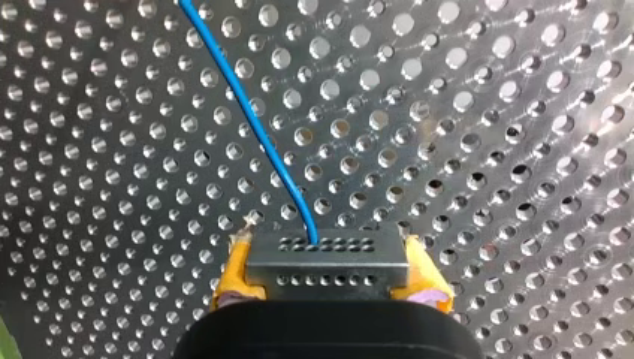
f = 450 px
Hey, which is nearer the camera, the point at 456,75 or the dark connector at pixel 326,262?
The dark connector at pixel 326,262
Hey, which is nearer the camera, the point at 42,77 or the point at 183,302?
The point at 42,77
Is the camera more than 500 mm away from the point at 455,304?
No
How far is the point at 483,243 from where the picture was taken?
234 mm
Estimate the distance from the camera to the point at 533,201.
221 mm
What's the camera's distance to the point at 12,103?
263 mm
